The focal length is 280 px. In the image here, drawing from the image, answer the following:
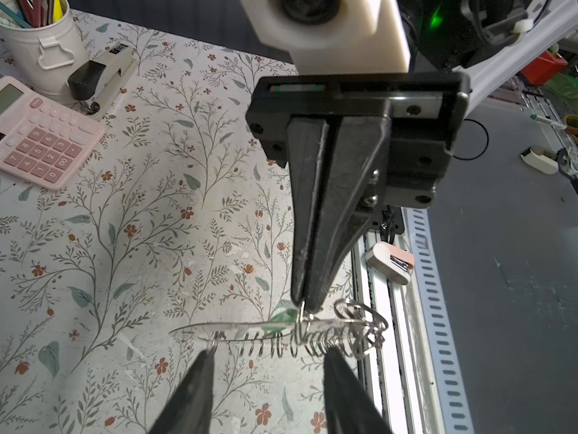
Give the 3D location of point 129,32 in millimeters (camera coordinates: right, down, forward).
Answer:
(-314, -337, 503)

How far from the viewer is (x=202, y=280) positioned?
35.2 centimetres

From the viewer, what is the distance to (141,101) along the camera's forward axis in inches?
17.49

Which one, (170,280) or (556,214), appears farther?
(556,214)

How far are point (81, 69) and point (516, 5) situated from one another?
0.496 meters

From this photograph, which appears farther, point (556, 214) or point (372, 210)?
point (556, 214)

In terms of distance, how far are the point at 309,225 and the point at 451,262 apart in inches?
16.77

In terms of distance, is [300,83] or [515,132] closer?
[300,83]

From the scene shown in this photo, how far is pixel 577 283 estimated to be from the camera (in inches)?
20.25

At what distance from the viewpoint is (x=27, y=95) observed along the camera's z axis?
36.3cm

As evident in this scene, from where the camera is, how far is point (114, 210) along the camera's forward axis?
35.8cm

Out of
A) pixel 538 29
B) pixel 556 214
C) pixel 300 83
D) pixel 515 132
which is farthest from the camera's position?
pixel 515 132

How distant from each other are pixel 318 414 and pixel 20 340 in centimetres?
33.5

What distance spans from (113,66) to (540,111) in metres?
0.968

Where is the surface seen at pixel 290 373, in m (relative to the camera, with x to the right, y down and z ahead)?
(-0.001, 0.173, 0.336)

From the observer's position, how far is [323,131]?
0.419 feet

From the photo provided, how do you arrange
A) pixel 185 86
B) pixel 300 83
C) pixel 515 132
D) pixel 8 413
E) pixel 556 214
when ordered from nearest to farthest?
pixel 300 83 < pixel 8 413 < pixel 185 86 < pixel 556 214 < pixel 515 132

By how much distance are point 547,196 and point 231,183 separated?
0.630m

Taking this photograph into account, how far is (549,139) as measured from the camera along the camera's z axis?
0.688m

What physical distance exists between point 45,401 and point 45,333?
62 millimetres

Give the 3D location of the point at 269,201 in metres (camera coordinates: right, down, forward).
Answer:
(-0.031, -0.023, 0.428)

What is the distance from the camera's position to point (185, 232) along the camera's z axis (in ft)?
1.222

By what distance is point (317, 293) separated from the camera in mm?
122
